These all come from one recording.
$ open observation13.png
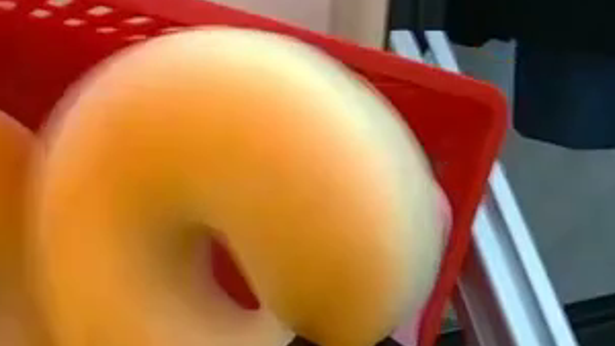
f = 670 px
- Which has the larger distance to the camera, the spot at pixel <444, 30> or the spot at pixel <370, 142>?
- The spot at pixel <444, 30>.
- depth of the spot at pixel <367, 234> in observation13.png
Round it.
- 10 cm.
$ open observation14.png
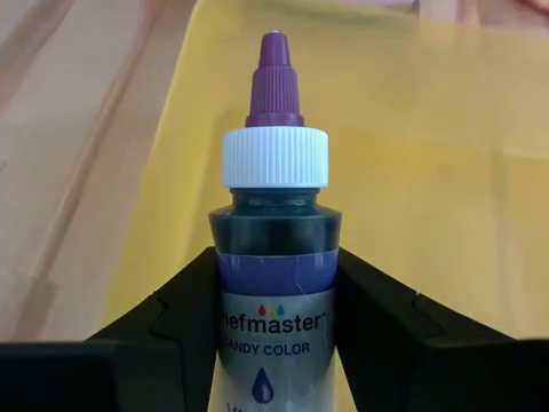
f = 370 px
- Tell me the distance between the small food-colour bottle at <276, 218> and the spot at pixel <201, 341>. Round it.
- 3 cm.
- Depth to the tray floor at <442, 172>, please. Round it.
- 21 cm.
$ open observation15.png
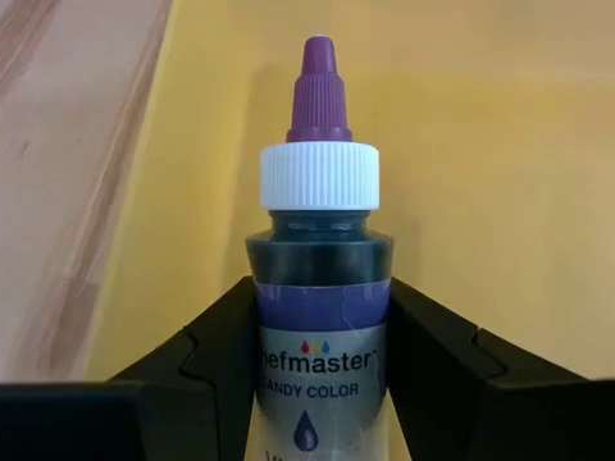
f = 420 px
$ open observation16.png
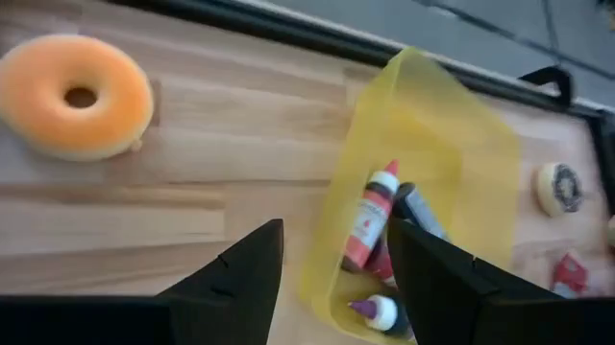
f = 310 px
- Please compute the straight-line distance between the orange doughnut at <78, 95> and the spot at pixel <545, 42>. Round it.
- 345 cm.
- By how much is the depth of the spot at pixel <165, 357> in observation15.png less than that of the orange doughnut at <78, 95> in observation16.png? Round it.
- 14 cm.
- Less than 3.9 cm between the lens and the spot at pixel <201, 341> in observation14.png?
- No.
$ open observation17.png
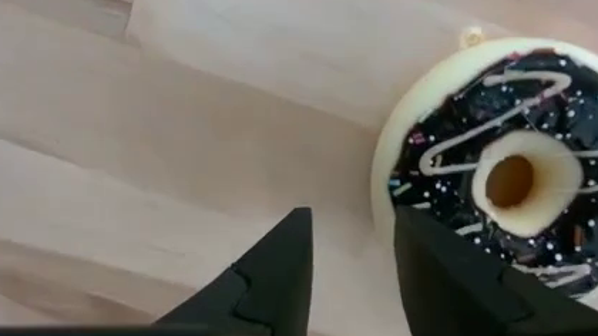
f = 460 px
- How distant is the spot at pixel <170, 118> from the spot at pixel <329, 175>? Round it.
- 6 cm.
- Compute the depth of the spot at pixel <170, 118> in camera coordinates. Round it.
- 16 cm.
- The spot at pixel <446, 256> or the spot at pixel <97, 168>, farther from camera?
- The spot at pixel <97, 168>.
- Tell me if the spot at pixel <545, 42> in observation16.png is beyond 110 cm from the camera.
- Yes.
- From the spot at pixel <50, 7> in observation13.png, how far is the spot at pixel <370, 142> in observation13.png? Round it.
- 6 cm.
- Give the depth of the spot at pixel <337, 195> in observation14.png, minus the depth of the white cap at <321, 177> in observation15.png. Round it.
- 11 cm.
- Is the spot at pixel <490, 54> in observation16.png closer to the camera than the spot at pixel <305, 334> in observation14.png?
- No.
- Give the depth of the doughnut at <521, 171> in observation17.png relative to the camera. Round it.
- 15 cm.
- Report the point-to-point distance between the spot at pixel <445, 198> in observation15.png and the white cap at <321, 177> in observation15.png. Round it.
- 9 cm.
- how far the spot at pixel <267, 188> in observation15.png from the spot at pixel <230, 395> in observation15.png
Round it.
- 4 cm.
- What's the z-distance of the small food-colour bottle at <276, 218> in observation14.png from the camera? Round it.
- 8 cm.
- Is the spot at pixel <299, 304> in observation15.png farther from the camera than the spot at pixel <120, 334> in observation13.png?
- No.
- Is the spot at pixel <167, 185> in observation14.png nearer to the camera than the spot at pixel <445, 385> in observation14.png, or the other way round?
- The spot at pixel <445, 385> in observation14.png.
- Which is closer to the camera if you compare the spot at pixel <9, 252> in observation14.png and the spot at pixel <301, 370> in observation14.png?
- The spot at pixel <301, 370> in observation14.png.
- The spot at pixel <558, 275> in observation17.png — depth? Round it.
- 13 cm.
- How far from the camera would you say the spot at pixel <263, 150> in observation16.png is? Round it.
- 27 cm.
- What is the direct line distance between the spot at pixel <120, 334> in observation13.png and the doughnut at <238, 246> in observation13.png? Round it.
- 3 cm.
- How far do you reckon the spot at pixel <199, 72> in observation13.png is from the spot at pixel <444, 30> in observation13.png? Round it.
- 12 cm.
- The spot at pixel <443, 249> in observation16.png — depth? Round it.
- 8 cm.
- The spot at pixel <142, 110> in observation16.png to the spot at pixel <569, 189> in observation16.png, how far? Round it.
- 56 cm.
